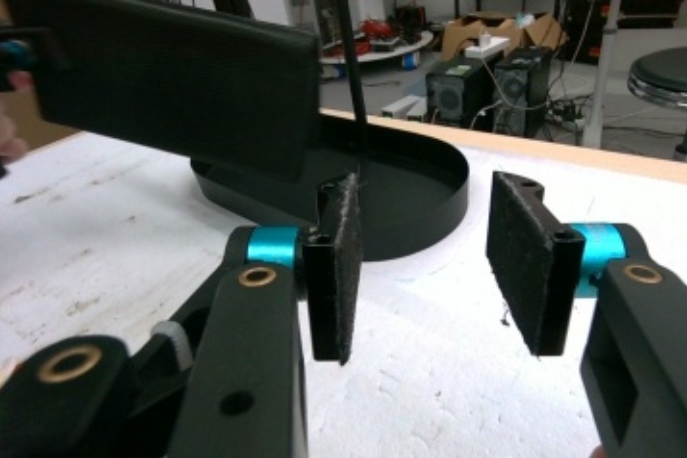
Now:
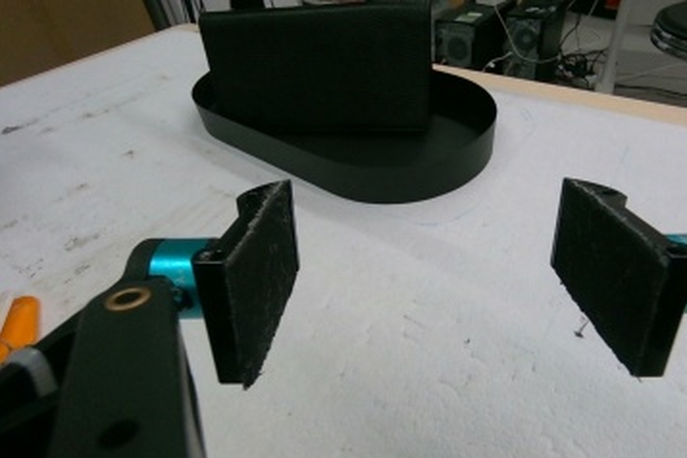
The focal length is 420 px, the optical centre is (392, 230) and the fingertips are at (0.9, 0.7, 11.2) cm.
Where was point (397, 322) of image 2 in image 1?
[373, 376]
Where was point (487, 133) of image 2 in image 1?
[462, 189]
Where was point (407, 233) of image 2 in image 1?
[385, 289]
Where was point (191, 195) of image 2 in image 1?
[186, 258]
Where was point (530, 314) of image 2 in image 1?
[498, 365]
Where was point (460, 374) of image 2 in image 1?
[431, 426]
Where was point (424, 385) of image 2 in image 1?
[397, 438]
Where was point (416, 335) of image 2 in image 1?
[391, 389]
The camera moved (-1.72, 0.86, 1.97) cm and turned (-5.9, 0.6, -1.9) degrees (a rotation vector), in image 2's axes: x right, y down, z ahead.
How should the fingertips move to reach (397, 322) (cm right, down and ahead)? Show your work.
In image 1: (373, 376)
Lens distortion: small
With the camera's turn undone = (373, 376) rotated by (5.9, -0.6, 1.9) degrees = (365, 328)
Disparity in x = 365 - 397 = -32 px
Pixels from centre = 365 - 392 = -27 px
Depth = (focal length × move right - pixels from centre × move ahead) / disparity = (420 × (-1.72) - (-27) × 1.97) / (-32) = (-722.4 - (-53.19)) / (-32) = -669.21 / (-32) = 20.9 cm
Right of the camera = (x - centre x) × depth / focal length = (397 - 392) × 20.9 / 420 = 0.2 cm
Down from the camera = (y - centre y) × depth / focal length = (322 - 230) × 20.9 / 420 = 4.6 cm
Offset = (right, down, depth) - fingertips = (0.2, 4.6, 20.9) - (0.9, 0.7, 11.2) = (-0.7, 3.9, 9.7) cm
Is that point where the fingertips would close? no
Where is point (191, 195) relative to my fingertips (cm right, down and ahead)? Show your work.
In image 1: (186, 258)
Lens distortion: small, but the parallax is too slight for a reliable depth
Depth by eye ≈ 31.1 cm
Right of the camera = (x - centre x) × depth / focal length = (191 - 392) × 31.1 / 420 = -14.9 cm
Down from the camera = (y - centre y) × depth / focal length = (195 - 230) × 31.1 / 420 = -2.6 cm
Offset = (right, down, depth) - fingertips = (-14.9, -2.6, 31.1) - (0.9, 0.7, 11.2) = (-15.8, -3.3, 19.9) cm
Is that point where the fingertips would close? no
